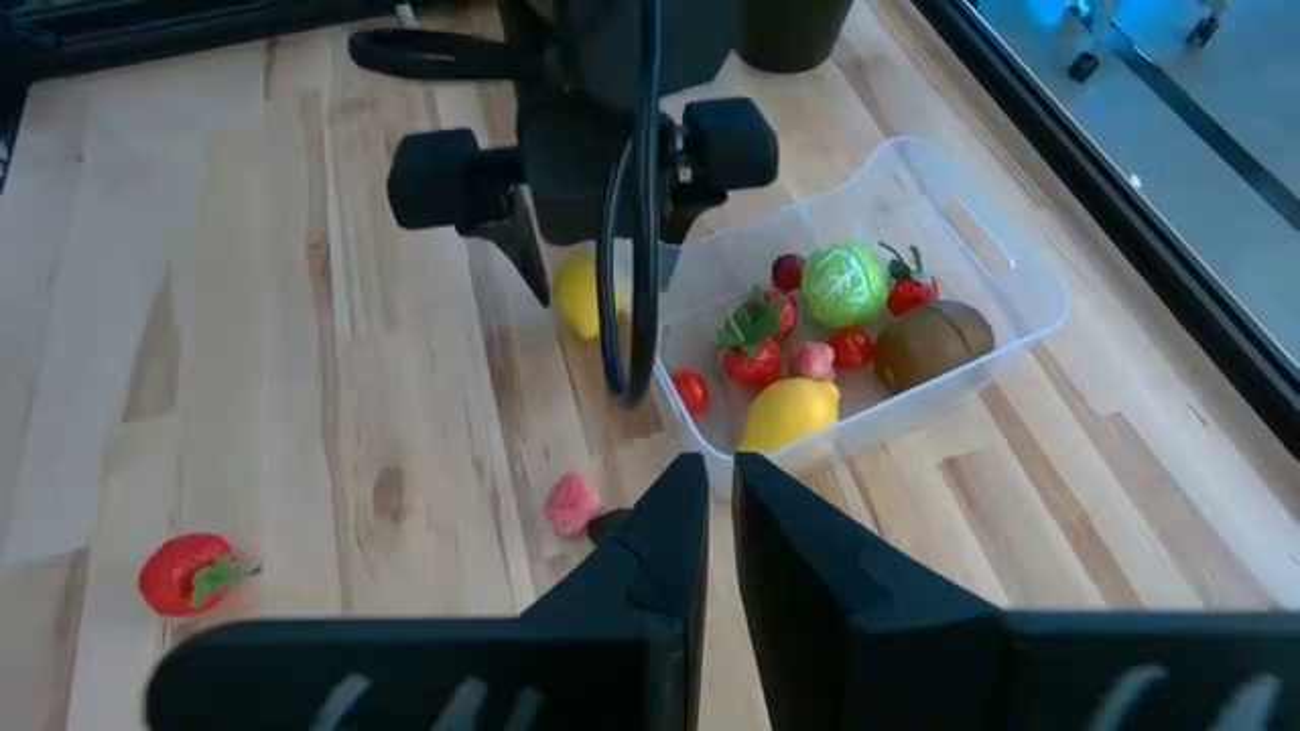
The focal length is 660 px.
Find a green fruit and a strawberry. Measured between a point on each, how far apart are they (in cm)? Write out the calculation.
Green fruit: at (846, 277), depth ≈ 36.3 cm
Strawberry: at (191, 571), depth ≈ 31.4 cm
Gap across the image ≈ 36.0 cm
Depth gap = 36.3 − 31.4 = 4.9 cm
Total distance = √(gap across the image² + depth gap²) = √(36.0² + 4.9²) = 36.3 cm
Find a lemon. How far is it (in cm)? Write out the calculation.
Location: (797, 405)
Opposite edges: (743, 432), (837, 388)
Span in pixels = √((837 − 743)² + (432 − 388)²) = 104 px
Real span ≈ 5.4 cm
Distance = focal length × real span ÷ span in pixels = 660 × 5.4 ÷ 104 = 34.3 cm
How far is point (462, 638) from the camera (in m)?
0.04
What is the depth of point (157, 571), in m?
0.31
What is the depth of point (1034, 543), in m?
0.33
